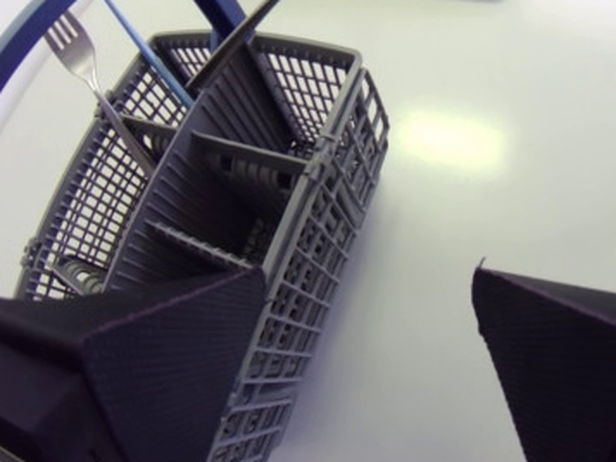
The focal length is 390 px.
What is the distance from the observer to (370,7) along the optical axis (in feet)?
1.095

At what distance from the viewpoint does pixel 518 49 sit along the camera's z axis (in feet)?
0.903

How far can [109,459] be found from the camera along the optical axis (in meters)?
0.046

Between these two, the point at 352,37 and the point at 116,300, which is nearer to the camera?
the point at 116,300

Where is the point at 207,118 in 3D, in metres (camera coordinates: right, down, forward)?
(-0.054, -0.057, 0.194)

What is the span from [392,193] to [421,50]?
0.453 ft

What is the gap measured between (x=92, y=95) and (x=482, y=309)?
1.574ft

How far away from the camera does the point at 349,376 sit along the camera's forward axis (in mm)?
237

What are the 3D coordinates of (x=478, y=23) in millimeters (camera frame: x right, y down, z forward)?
(152, -188, 294)

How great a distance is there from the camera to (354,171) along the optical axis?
0.193 meters

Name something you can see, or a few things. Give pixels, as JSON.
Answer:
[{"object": "silver utensil", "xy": [270, 0]}]

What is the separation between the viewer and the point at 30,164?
0.407 meters

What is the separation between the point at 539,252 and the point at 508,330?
17.7 cm

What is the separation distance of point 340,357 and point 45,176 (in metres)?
0.388

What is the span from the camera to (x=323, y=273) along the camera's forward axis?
0.192 m

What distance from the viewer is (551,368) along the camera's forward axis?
0.063m

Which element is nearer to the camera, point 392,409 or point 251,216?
point 392,409

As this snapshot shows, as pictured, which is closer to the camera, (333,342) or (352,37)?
(333,342)
